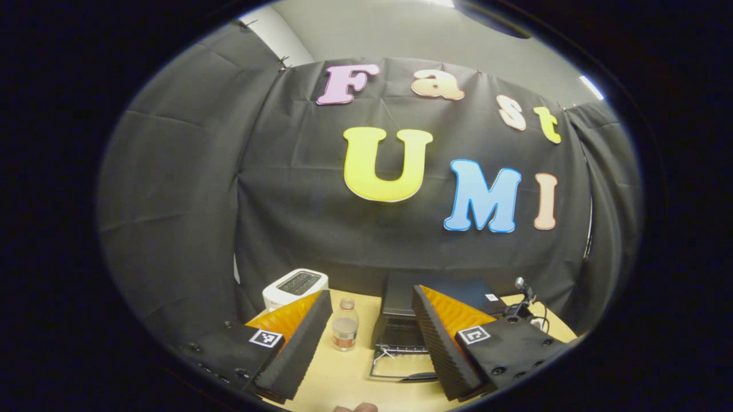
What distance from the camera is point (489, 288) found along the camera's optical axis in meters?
0.443

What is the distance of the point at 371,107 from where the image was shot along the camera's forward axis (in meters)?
0.699

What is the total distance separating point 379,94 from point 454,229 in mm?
757

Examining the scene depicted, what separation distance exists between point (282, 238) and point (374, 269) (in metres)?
0.416

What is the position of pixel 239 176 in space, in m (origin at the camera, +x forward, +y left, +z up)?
(0.718, 0.618, 0.193)

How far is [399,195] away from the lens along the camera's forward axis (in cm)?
66.6

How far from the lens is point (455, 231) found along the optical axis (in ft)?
2.134

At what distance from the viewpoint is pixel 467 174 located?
632 mm

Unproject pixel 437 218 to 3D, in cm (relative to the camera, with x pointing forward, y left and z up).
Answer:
(65.6, -26.7, -2.9)

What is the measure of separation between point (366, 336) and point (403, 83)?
1187 mm

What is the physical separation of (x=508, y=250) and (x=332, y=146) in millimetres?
930

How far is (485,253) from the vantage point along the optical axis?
641 mm

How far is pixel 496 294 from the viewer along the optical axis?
39.5 centimetres

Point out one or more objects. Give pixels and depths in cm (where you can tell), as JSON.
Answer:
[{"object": "wooden table", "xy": [343, 377]}, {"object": "white toaster", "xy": [295, 285], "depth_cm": 46.5}, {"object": "clear water bottle", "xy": [345, 327]}, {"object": "black electric oven", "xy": [452, 293], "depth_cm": 43.9}]

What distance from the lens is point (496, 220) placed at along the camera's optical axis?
0.626 m
